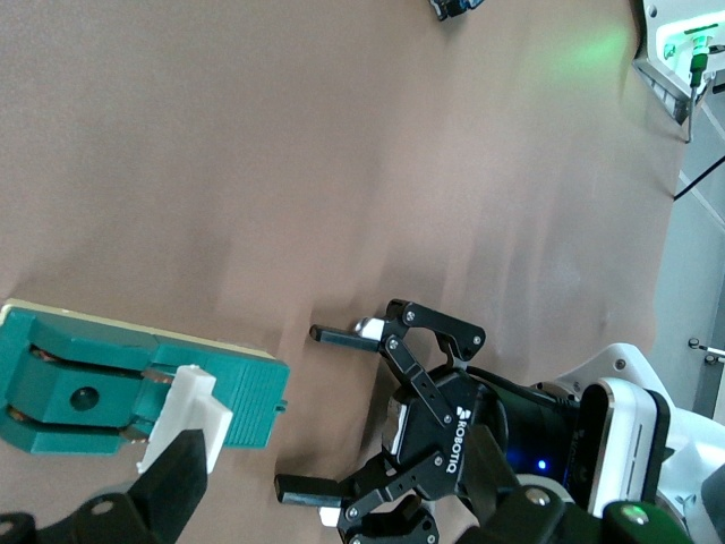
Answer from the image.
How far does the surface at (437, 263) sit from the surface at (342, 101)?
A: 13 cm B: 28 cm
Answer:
A
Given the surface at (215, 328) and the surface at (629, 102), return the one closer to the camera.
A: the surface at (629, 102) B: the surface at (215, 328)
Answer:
B
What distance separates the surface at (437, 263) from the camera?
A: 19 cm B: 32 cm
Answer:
B
